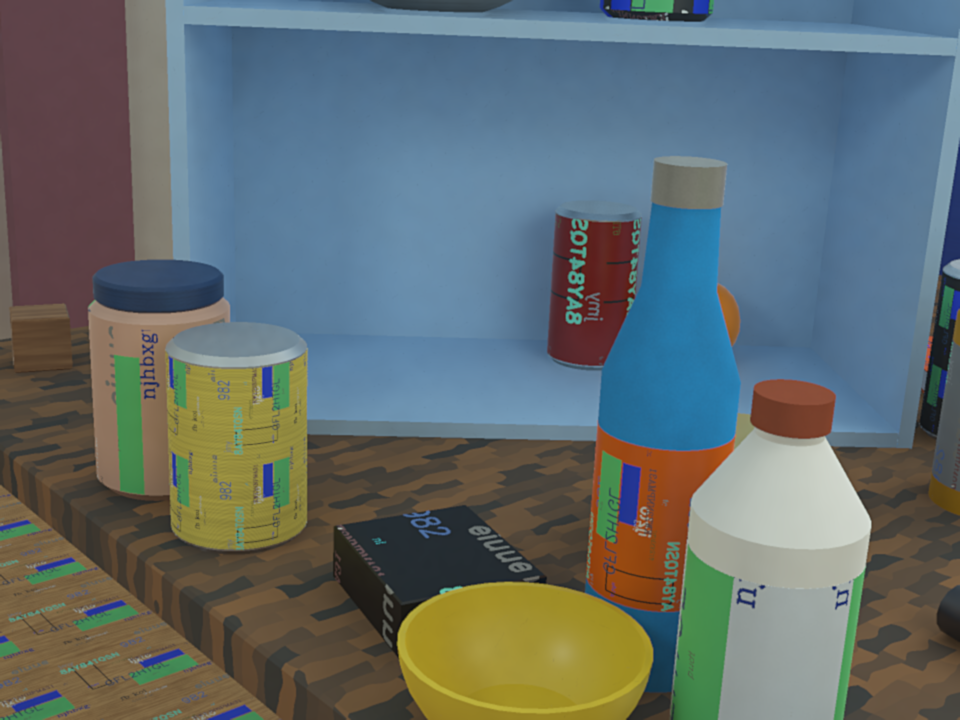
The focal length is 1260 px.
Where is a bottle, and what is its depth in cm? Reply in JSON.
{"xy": [772, 571], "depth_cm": 45.6}
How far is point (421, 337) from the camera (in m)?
1.042
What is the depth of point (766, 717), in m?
0.473
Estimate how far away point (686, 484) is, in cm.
53.2
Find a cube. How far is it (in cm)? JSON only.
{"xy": [40, 338], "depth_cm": 94.2}
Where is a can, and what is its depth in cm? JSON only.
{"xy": [591, 280], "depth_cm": 95.0}
